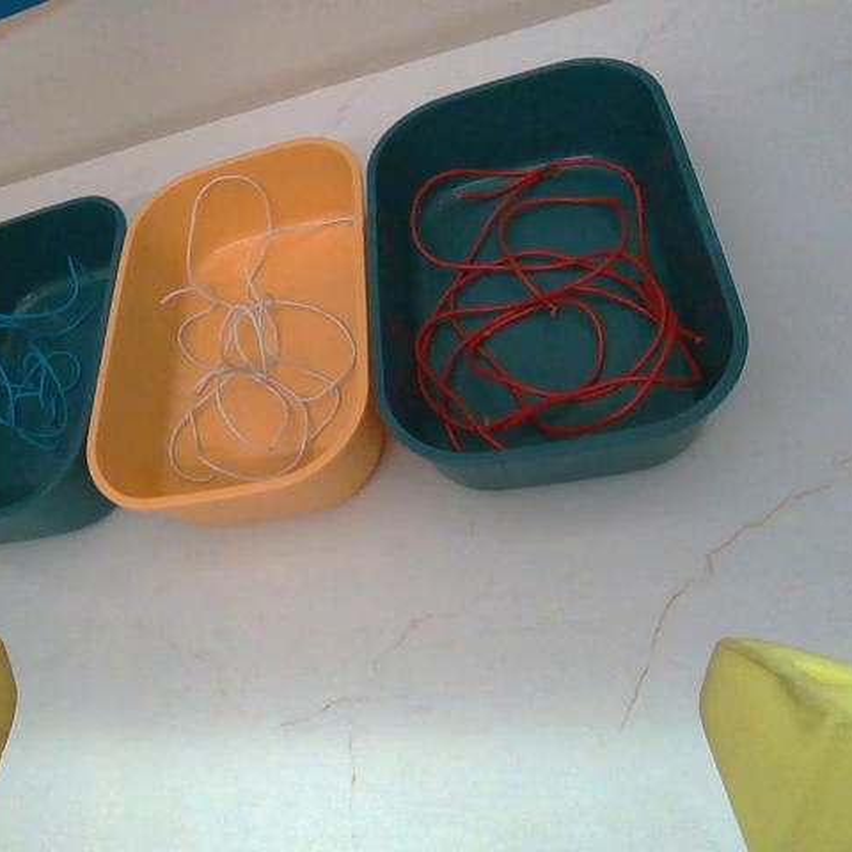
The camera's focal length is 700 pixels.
To line the gripper up with the orange bin at <309, 178>, it should move 3.1 centimeters left and 1.1 centimeters up.
The hand-frame displacement from the fingertips to the teal bin at <586, 107> is 13.6 centimeters right, 5.6 centimeters up and 38.2 centimeters forward.
The orange bin at <309, 178> lies ahead of the gripper tips, along the gripper axis, by 41.7 centimeters.
